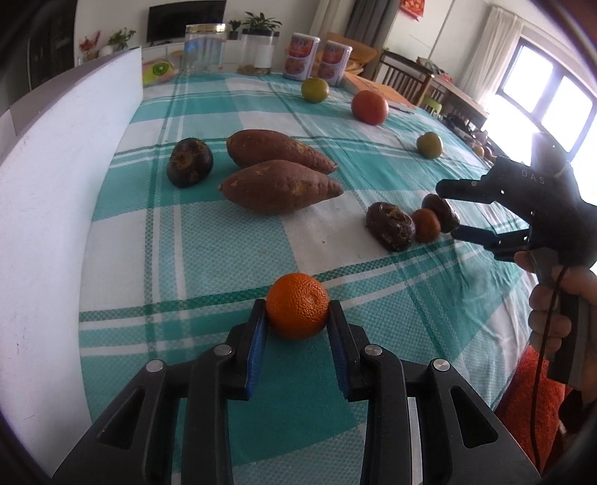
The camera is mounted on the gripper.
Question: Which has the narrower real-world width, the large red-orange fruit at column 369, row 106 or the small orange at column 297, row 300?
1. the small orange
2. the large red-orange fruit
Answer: 1

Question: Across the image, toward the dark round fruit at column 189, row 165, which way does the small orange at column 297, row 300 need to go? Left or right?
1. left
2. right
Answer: 1

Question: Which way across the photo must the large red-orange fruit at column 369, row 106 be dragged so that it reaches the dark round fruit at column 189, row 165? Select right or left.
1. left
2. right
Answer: 1

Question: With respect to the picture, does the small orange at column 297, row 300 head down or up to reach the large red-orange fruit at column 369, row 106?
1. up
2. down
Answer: 1

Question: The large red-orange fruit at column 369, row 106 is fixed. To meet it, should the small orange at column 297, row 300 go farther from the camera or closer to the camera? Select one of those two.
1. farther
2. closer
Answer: 1

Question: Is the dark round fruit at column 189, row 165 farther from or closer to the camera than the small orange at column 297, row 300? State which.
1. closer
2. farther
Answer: 2

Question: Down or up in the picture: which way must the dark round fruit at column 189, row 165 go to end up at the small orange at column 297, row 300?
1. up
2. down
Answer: 2

